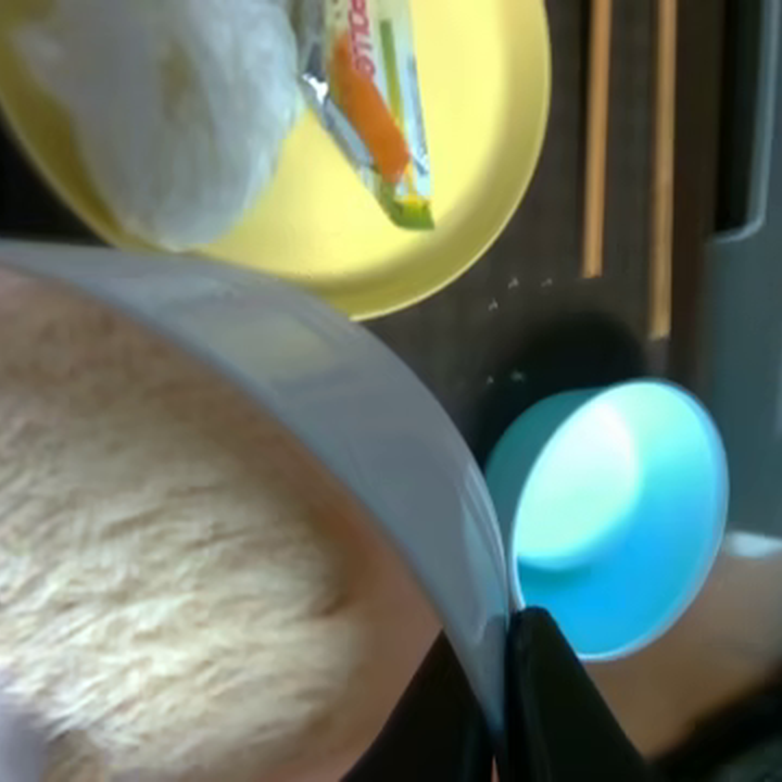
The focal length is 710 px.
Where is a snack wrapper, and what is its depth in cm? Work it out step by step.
Location: (359, 42)
Endpoints: (320, 120), (419, 108)
Span in pixels = √((419 - 320)² + (120 - 108)²) = 100 px
Actual span ≈ 3.5 cm
Distance from the camera = focal length · actual span / span in pixels = 710 · 3.5 / 100 = 24.9 cm
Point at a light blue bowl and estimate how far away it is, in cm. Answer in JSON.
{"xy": [609, 463], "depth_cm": 34.1}
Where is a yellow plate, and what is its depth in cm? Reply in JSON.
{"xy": [316, 235], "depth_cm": 25.1}
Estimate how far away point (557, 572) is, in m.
0.334
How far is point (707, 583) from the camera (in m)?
0.406
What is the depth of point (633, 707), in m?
0.388
